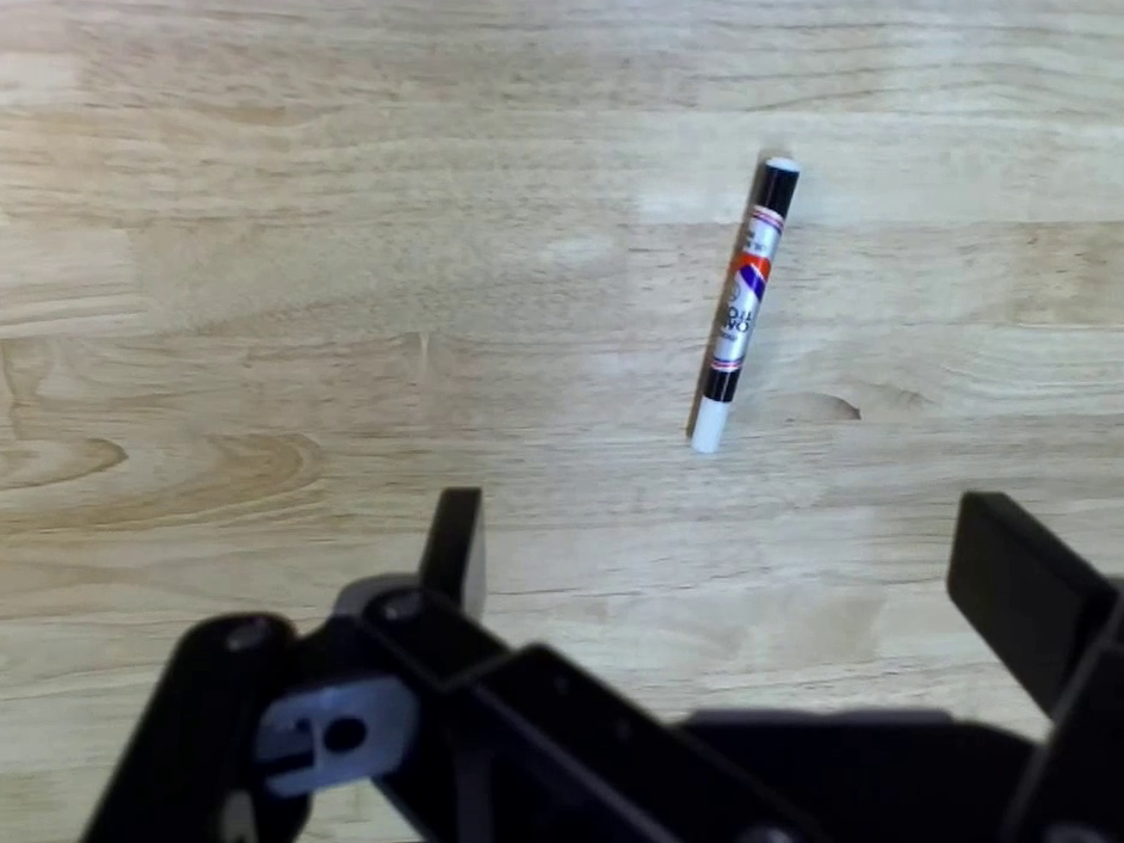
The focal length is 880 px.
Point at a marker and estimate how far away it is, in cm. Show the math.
Position in the image: (745, 299)
Endpoints: (700, 453), (782, 156)
Apparent span = √((782 − 700)² + (453 − 156)²) = 308 px
True span ≈ 14.7 cm
Distance = focal length × true span ÷ apparent span = 880 × 14.7 ÷ 308 = 42.0 cm
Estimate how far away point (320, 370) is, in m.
0.425
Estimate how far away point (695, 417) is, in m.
0.451
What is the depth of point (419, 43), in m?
0.377
